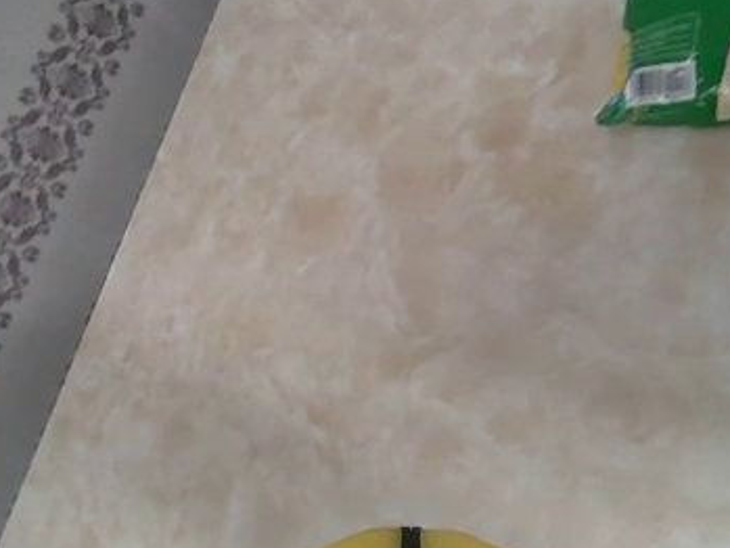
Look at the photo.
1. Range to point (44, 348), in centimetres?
73.6 centimetres
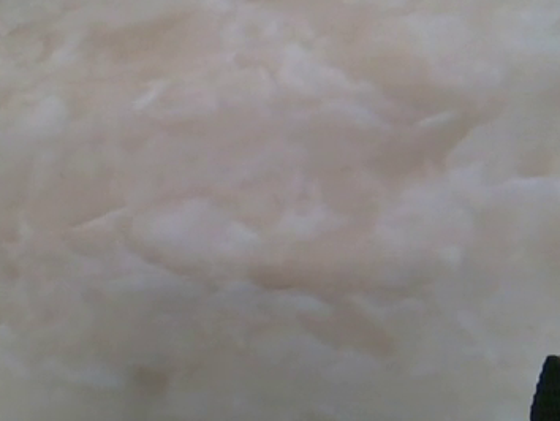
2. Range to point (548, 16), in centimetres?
25.3 centimetres
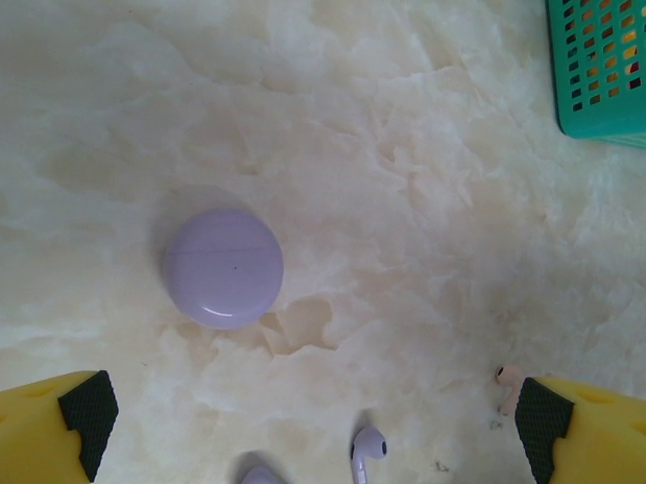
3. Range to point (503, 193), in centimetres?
29.2 centimetres
